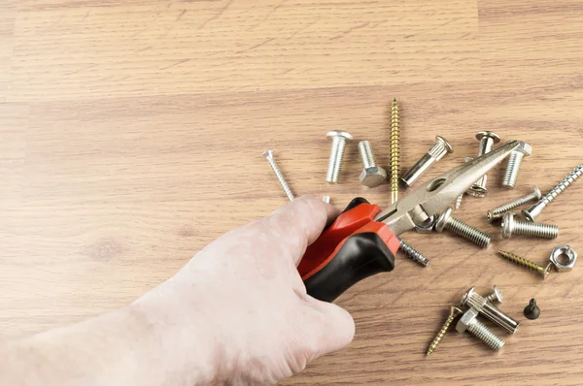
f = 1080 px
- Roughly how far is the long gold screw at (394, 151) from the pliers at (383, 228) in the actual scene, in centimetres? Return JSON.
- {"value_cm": 8.6}
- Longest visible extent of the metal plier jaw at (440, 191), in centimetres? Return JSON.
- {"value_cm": 6.6}
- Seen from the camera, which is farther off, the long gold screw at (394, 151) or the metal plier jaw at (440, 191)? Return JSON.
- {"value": "long gold screw"}
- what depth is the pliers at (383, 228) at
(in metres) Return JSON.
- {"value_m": 0.443}
